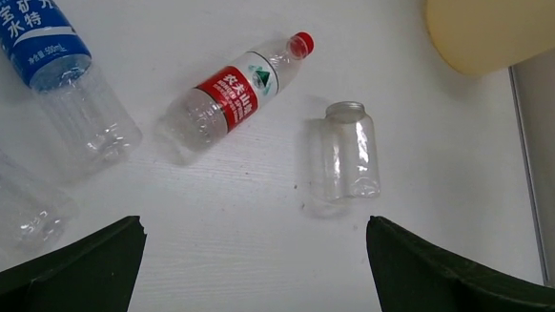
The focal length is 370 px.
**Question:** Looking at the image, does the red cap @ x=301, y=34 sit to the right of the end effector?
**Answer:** Yes.

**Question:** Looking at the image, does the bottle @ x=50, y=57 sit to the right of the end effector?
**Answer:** No.

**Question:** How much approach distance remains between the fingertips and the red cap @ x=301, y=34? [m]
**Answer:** Approx. 0.378 m.

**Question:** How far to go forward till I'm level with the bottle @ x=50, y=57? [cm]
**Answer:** Approx. 20.8 cm.

